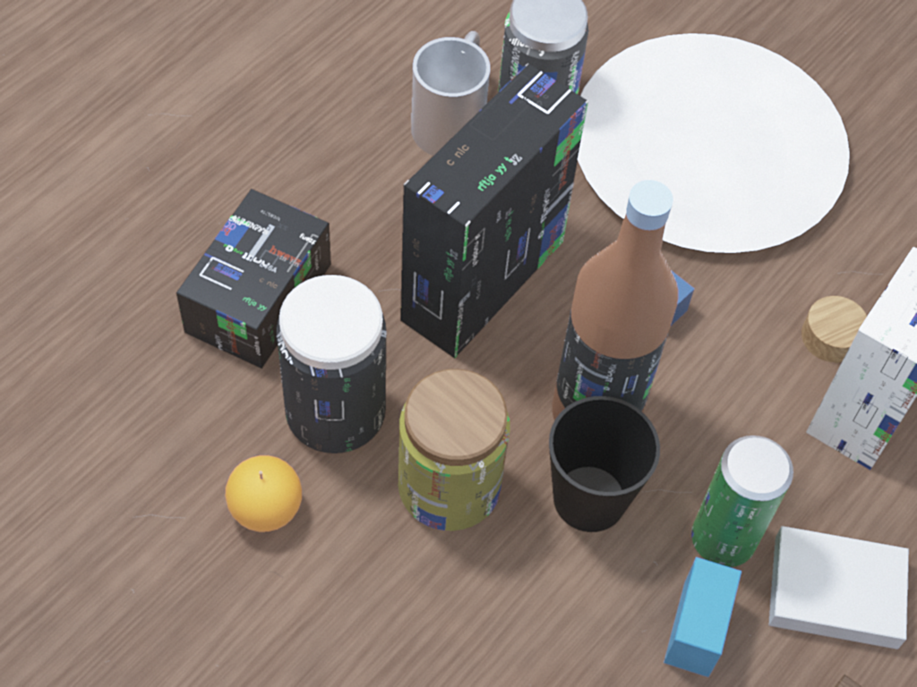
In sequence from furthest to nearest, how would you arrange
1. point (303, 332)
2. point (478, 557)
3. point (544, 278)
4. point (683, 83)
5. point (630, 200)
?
point (683, 83) → point (544, 278) → point (478, 557) → point (303, 332) → point (630, 200)

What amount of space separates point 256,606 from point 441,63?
530 mm

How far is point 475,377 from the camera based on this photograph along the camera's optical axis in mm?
1154

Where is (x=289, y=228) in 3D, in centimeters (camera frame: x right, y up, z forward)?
(-14.3, 9.7, 129.4)

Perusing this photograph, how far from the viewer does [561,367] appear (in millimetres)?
1225

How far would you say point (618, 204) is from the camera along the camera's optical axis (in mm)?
1384

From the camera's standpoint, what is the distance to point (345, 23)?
59.13 inches

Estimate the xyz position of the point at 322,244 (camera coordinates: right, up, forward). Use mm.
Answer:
(-116, 85, 1308)

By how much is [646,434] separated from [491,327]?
203mm

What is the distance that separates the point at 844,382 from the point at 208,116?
634 mm

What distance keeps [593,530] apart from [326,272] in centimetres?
33.3

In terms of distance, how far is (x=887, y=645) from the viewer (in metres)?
1.19

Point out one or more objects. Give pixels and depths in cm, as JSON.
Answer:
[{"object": "jar", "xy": [452, 449], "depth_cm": 112.2}, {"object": "cylinder", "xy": [832, 327], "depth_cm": 131.4}]

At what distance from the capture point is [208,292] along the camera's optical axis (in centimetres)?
125.7

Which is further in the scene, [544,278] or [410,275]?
[544,278]

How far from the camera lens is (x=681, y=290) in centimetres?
131.5

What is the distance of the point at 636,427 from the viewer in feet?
3.92
